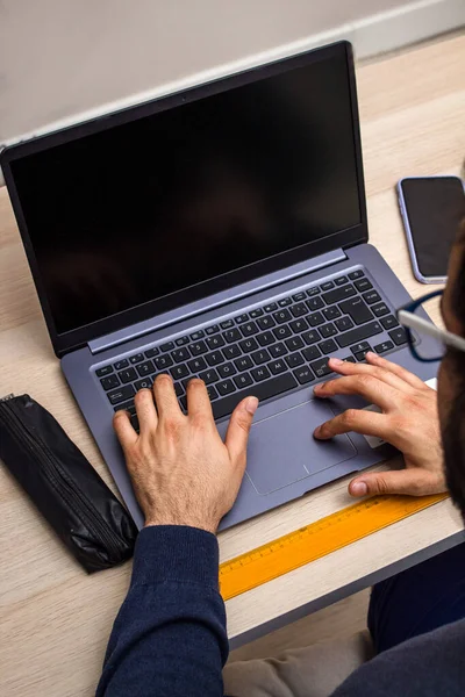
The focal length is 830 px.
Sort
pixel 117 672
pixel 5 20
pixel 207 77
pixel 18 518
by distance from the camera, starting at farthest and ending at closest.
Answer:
pixel 207 77 > pixel 5 20 > pixel 18 518 > pixel 117 672

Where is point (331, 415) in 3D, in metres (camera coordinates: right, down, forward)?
(0.13, 0.09, 1.06)

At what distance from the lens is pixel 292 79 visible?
3.49 feet

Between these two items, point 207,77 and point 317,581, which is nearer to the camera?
point 317,581

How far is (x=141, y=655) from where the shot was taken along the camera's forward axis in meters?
0.86

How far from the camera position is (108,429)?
1.06 meters

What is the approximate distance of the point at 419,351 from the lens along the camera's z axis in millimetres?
1099

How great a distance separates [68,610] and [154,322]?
398mm

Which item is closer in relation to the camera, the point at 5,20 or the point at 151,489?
the point at 151,489

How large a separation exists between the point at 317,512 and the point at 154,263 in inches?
15.5

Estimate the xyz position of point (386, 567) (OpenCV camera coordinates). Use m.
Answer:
(0.18, 0.25, 0.95)

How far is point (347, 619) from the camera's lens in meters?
1.65

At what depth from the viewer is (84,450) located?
1061mm

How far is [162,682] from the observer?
85 cm

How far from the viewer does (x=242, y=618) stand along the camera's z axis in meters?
0.93

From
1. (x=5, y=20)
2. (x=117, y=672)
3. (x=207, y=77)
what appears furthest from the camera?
(x=207, y=77)

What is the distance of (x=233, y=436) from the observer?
1.02 metres

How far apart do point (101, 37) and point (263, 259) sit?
1.75 feet

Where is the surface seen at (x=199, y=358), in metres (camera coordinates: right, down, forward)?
(-0.04, 0.01, 1.11)

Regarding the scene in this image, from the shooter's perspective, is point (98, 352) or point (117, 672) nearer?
point (117, 672)

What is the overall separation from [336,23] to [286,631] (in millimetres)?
1191

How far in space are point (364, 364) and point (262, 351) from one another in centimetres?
14

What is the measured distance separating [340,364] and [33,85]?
2.46 feet
